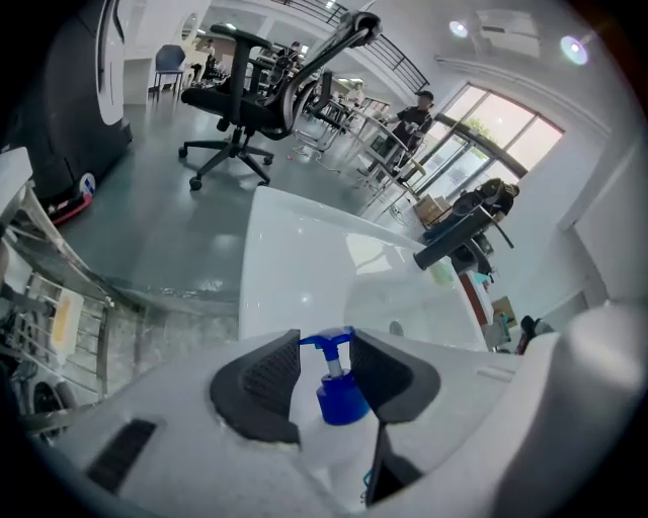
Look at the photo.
### Distance of the spot at pixel (464, 279) from the lens?
1. 0.88m 2. 0.50m 3. 2.78m 4. 1.57m
1.

### How far is the spot at pixel (433, 155) located from the spot at pixel (421, 270)?
1. 5.48m 2. 10.35m
1.

### Seen from the camera, which is farther off, the spot at pixel (433, 155) or the spot at pixel (421, 270)?
1. the spot at pixel (421, 270) 2. the spot at pixel (433, 155)
2.

### Of the spot at pixel (391, 153) and the spot at pixel (465, 266), which one is farther from the camera?
1. the spot at pixel (465, 266) 2. the spot at pixel (391, 153)
1.

### Which is nearer in depth, the spot at pixel (344, 170) or the spot at pixel (399, 289)?
1. the spot at pixel (399, 289) 2. the spot at pixel (344, 170)
1.

